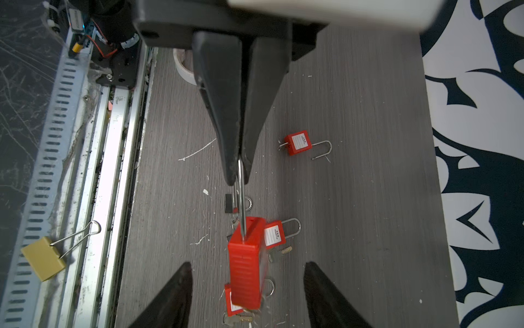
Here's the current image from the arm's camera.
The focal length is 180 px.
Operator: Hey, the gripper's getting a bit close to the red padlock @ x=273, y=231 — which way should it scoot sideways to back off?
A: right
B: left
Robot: B
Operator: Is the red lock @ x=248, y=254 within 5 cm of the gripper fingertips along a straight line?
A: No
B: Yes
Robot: B
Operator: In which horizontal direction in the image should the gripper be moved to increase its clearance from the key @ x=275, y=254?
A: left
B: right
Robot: A
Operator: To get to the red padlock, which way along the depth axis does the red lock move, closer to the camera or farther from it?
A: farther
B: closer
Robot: A
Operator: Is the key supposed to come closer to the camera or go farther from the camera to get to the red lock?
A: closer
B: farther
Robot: A
